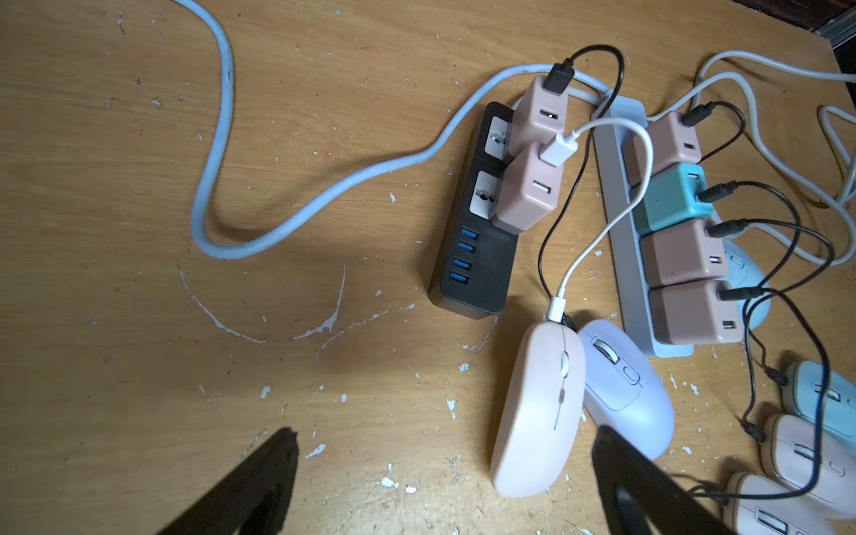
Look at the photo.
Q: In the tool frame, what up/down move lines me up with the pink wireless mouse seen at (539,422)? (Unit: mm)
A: Down 68mm
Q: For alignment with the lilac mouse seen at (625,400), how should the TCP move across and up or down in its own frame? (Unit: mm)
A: Right 131mm, down 82mm
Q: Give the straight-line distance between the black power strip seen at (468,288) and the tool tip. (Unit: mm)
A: ~113mm
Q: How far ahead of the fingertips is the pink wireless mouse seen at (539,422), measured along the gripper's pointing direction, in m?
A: ~0.059m
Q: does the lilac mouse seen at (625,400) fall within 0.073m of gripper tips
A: Nope
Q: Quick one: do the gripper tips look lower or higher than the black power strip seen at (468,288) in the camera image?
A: Lower
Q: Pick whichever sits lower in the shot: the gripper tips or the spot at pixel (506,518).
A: The spot at pixel (506,518)
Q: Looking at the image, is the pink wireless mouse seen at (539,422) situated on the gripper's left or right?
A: Right
